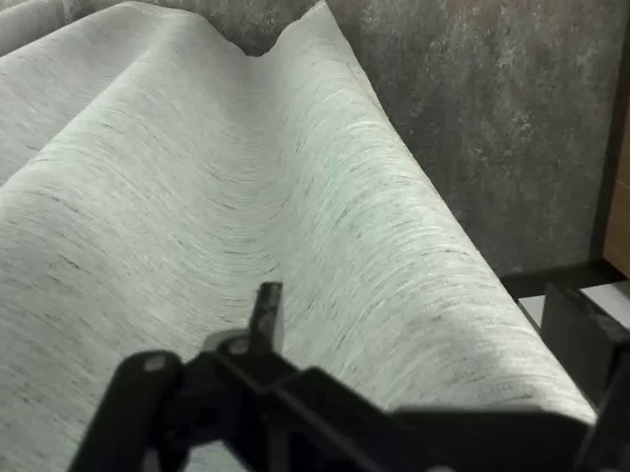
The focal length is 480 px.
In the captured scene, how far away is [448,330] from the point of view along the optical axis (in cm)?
19.3

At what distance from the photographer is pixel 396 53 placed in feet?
4.87

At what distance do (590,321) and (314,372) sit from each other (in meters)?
0.08

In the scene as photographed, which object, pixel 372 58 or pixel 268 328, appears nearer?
pixel 268 328

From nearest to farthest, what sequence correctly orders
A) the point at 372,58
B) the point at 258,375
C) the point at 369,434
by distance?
the point at 369,434
the point at 258,375
the point at 372,58

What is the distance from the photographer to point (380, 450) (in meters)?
0.07

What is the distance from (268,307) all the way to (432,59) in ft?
5.01

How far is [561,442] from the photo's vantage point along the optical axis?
0.285 feet

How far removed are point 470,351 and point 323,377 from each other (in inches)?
3.99

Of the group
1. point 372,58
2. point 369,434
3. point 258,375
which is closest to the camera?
point 369,434

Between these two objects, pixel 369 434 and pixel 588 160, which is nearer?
pixel 369 434

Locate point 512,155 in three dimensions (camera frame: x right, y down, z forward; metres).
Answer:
(0.696, -0.285, 1.691)

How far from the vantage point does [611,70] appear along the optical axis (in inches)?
62.17

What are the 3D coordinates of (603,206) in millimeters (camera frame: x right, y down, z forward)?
(1100, -111, 1832)

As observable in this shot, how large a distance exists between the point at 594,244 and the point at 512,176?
50.3 cm

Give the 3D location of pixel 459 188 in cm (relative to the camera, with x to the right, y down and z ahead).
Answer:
(52.0, -17.1, 173.4)

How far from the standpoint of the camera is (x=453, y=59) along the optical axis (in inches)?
59.50

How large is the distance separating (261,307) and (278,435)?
4.7 cm

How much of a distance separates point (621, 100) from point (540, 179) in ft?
1.17

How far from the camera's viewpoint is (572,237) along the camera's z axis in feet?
6.18

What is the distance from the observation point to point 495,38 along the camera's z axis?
4.905 feet

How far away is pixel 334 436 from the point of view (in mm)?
81

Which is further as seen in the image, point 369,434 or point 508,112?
point 508,112
